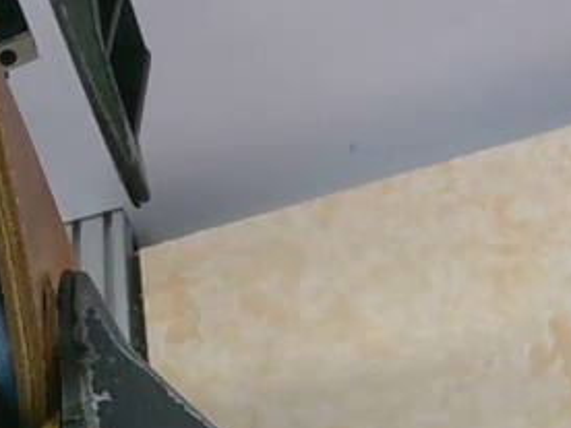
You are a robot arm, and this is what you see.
Comparing the spot at pixel (131,360) with the spot at pixel (561,329), the nearer to the camera is the spot at pixel (131,360).
In this image, the depth of the spot at pixel (495,42) is roughly 774 mm.
The distance between the lens and the spot at pixel (555,255) is 673 mm.
In this image, the depth of the spot at pixel (412,284) is roughly 678 mm.
Seen from the camera, the spot at pixel (290,46) lies at a depth of 744 mm.
The spot at pixel (152,232) sits 832 mm from the camera.
